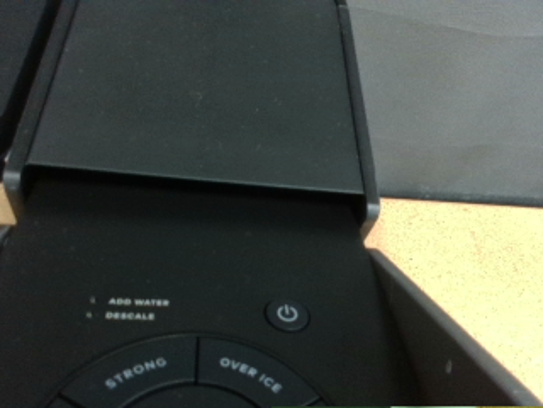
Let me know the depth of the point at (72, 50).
18.9 centimeters.
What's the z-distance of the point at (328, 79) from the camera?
20.7 centimeters.
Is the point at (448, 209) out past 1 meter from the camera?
No.
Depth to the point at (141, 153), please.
16.8 centimeters.
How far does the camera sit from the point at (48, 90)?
17.6 centimeters.
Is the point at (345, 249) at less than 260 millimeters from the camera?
Yes.
